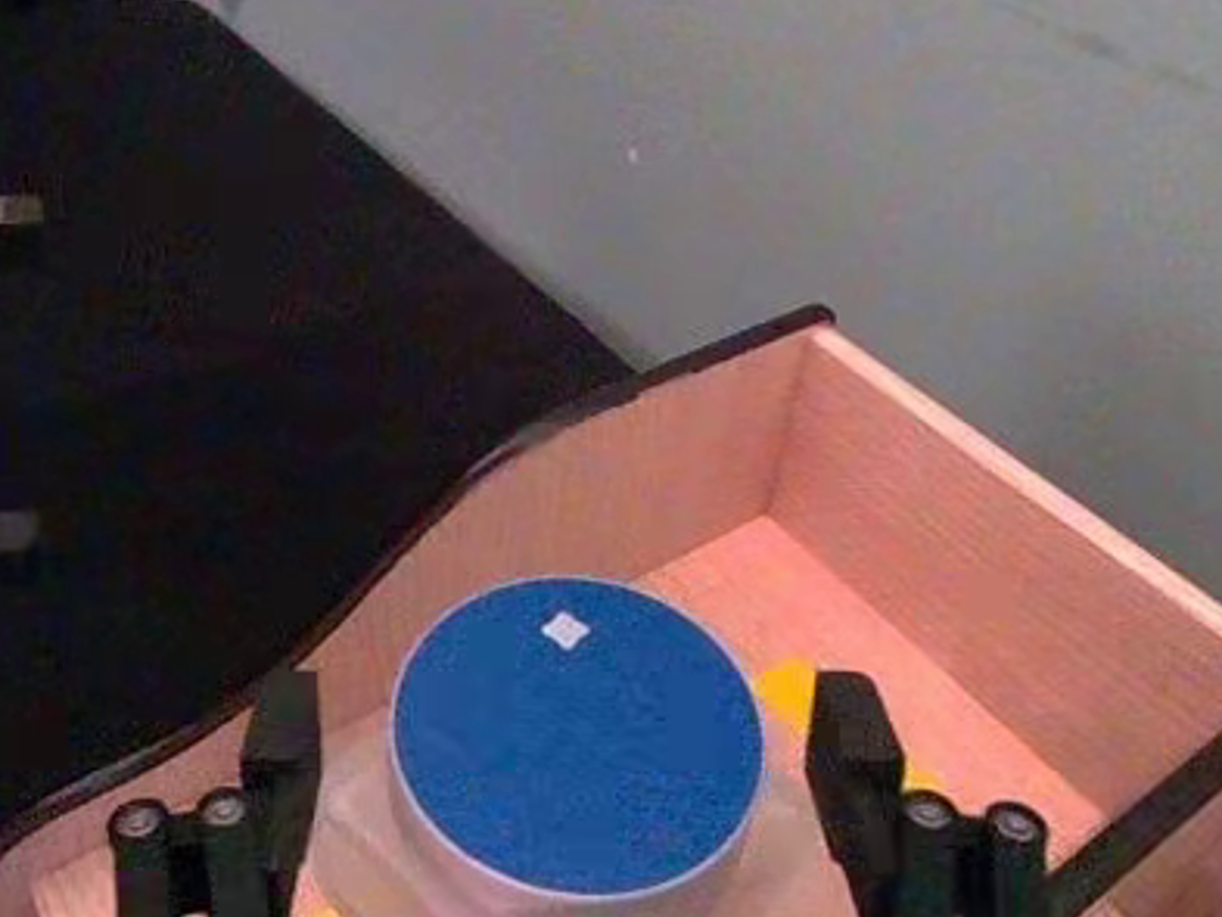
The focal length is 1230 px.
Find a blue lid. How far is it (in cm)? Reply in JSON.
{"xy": [573, 728], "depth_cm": 17.1}
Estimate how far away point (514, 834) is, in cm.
15.7
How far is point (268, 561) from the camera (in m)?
0.380
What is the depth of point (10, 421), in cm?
42.4
